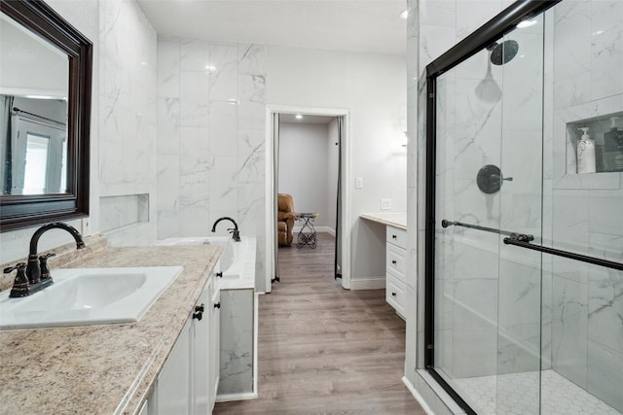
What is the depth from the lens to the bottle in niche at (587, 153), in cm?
160.9
